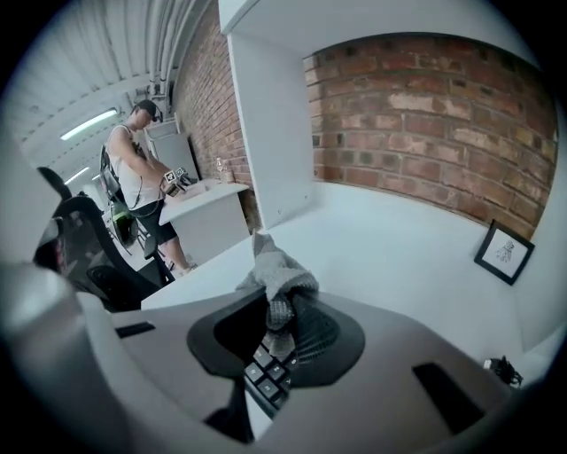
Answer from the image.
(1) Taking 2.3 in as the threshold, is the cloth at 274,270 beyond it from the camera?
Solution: yep
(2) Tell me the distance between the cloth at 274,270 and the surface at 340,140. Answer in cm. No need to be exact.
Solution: 47 cm
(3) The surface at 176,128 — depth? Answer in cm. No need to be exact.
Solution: 183 cm
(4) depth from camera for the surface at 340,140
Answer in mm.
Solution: 388 mm
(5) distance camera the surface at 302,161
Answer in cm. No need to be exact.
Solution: 39 cm
